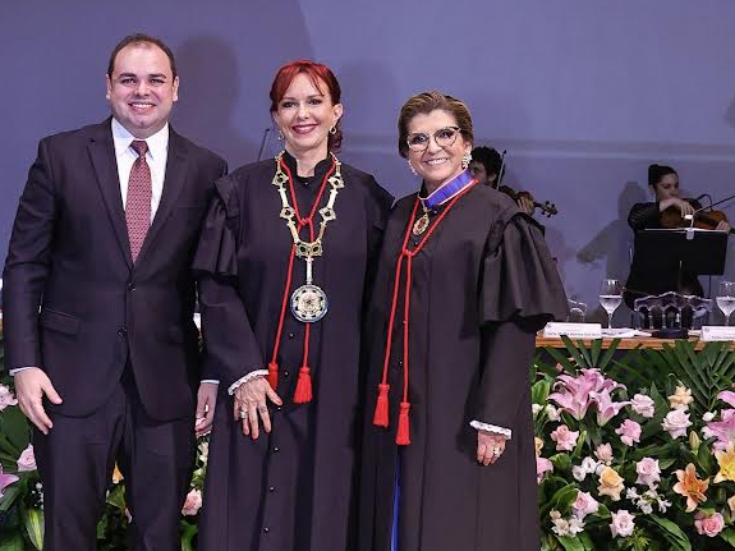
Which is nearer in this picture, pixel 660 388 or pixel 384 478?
pixel 384 478

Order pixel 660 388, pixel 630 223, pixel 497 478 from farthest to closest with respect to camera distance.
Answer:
pixel 630 223 → pixel 660 388 → pixel 497 478

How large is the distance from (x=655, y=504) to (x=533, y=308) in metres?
1.52

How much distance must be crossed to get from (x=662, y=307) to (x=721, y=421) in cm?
113

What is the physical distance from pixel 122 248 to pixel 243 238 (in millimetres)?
271

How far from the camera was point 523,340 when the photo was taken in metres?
2.71

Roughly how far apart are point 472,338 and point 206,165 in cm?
76

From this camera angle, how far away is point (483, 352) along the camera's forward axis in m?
2.74

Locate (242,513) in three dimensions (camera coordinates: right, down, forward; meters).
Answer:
(-0.29, 0.55, 2.85)

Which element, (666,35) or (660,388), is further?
(666,35)

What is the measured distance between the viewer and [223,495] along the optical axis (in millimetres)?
2855

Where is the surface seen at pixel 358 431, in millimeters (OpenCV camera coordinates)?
(-20, 364, 2856)

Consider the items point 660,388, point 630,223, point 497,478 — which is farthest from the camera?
point 630,223

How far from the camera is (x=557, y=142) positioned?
7.49 meters

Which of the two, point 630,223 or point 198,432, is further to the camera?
point 630,223

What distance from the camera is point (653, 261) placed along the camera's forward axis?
202 inches

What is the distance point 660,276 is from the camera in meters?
5.14

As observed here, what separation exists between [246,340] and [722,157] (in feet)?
17.5

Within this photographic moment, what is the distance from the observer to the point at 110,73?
286 centimetres

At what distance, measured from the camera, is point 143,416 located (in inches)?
112

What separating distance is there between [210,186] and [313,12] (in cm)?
475

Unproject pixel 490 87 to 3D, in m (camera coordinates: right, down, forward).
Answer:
(0.75, -1.15, 7.47)

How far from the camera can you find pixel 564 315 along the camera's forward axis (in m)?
2.78
